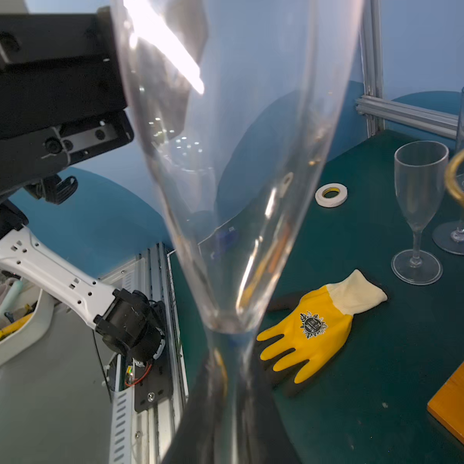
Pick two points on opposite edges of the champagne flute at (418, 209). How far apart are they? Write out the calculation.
Actual span ~ 22.0 cm
Opposite edges: (414, 284), (422, 140)
Apparent span = sqrt((422 - 414)**2 + (284 - 140)**2) = 144 px
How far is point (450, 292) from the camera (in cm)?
39.3
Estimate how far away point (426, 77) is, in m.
0.592
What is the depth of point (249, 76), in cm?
11.8
